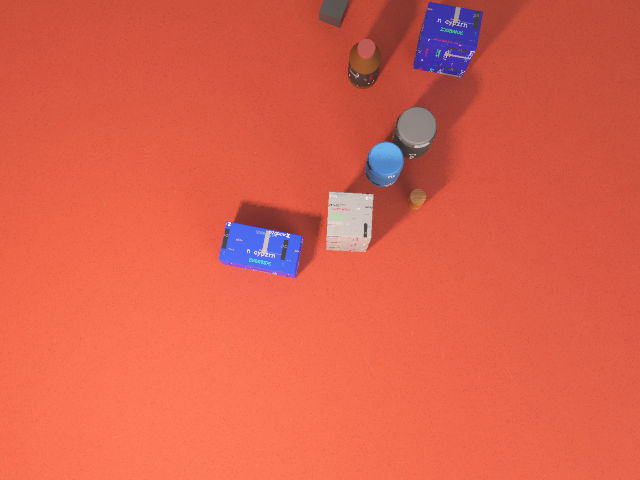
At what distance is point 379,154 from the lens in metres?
1.601

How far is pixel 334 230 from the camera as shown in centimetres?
148.9

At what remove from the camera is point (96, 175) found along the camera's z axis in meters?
1.702

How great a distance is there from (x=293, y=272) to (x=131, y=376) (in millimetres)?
348

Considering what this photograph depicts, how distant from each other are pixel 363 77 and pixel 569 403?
68.1 centimetres

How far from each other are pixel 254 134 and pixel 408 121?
11.55 inches

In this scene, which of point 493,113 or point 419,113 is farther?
point 493,113

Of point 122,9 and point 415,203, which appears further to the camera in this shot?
point 122,9

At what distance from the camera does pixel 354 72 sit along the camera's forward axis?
5.395 feet

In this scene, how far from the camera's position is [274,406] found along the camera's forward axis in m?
1.648

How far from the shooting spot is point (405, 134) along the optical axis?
1.599m

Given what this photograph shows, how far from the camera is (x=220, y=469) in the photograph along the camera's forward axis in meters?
1.634

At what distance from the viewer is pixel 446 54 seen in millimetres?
1618

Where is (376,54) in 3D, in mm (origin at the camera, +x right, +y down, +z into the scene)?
(97, -319, 1603)

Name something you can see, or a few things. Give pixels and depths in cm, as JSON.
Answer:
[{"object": "jar", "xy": [414, 131], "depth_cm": 159.9}]

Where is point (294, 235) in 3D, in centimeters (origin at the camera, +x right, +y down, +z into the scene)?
(-4.4, -0.8, 160.6)

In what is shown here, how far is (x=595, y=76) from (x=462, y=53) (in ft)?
0.963

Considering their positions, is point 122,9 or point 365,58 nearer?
point 365,58
